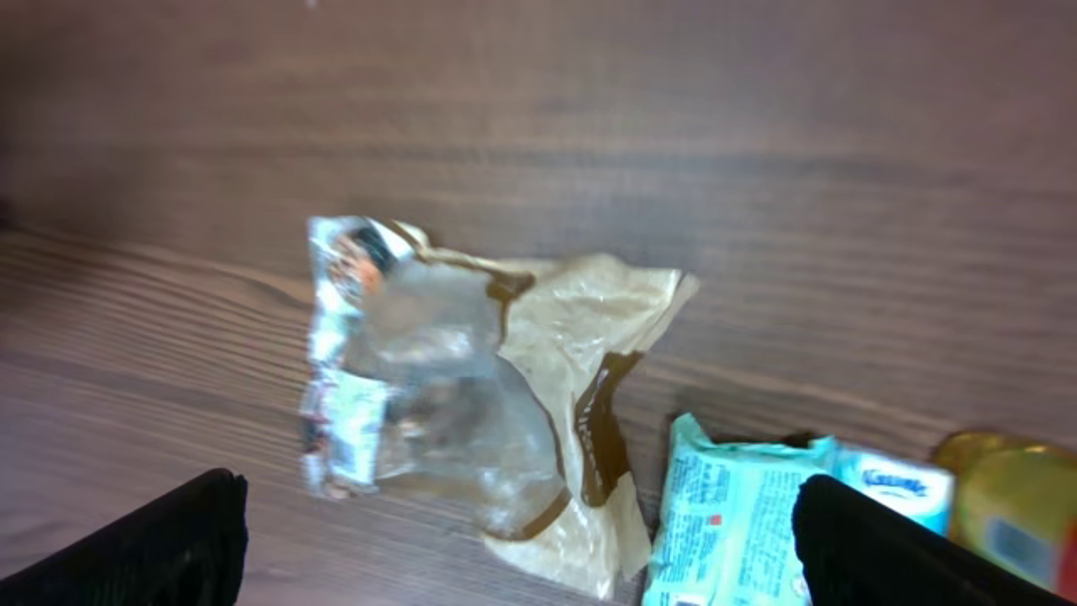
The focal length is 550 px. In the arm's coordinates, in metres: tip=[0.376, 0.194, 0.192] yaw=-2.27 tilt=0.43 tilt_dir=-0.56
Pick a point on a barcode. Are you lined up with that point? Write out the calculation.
Barcode: at (1018, 547)
Going straight down, the gripper lands at: (553, 384)
Offset right in the image ~ 0.187 m
Offset up in the image ~ -0.064 m
Image right, in the arm's axes = (cos(yaw), sin(yaw)) = (cos(-2.27), sin(-2.27)) = (-0.644, -0.765)
Image up, in the arm's axes = (-sin(yaw), cos(yaw)) = (0.765, -0.644)
Move = offset right * image right + offset up * image up = 0.187 * (-0.644, -0.765) + (-0.064) * (0.765, -0.644) = (-0.169, -0.102) m
Goal = tip + move = (0.376, 0.194) + (-0.169, -0.102) = (0.207, 0.092) m
Length of the move = sqrt((-0.169)**2 + (-0.102)**2) = 0.197 m
Lined up (within 0.02 m)? 0.197 >= 0.02, so no
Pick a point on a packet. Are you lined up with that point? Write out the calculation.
Packet: at (477, 350)
Going straight down, the gripper lands at: (553, 384)
Offset right in the image ~ -0.034 m
Offset up in the image ~ 0.012 m
Image right, in the arm's axes = (cos(yaw), sin(yaw)) = (cos(-2.27), sin(-2.27)) = (-0.644, -0.765)
Image up, in the arm's axes = (-sin(yaw), cos(yaw)) = (0.765, -0.644)
Move = offset right * image right + offset up * image up = -0.034 * (-0.644, -0.765) + 0.012 * (0.765, -0.644) = (0.031, 0.018) m
Goal = tip + move = (0.376, 0.194) + (0.031, 0.018) = (0.407, 0.212) m
Length of the move = sqrt(0.031**2 + 0.018**2) = 0.036 m
Lined up (within 0.02 m)? 0.036 >= 0.02, so no
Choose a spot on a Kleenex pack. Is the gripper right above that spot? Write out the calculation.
Kleenex pack: at (724, 558)
Going straight down, the gripper lands at: (553, 384)
Offset right in the image ~ 0.081 m
Offset up in the image ~ -0.089 m
Image right, in the arm's axes = (cos(yaw), sin(yaw)) = (cos(-2.27), sin(-2.27)) = (-0.644, -0.765)
Image up, in the arm's axes = (-sin(yaw), cos(yaw)) = (0.765, -0.644)
Move = offset right * image right + offset up * image up = 0.081 * (-0.644, -0.765) + (-0.089) * (0.765, -0.644) = (-0.120, -0.005) m
Goal = tip + move = (0.376, 0.194) + (-0.120, -0.005) = (0.256, 0.189) m
Length of the move = sqrt((-0.120)**2 + (-0.005)**2) = 0.120 m
Lined up (within 0.02 m)? 0.120 >= 0.02, so no
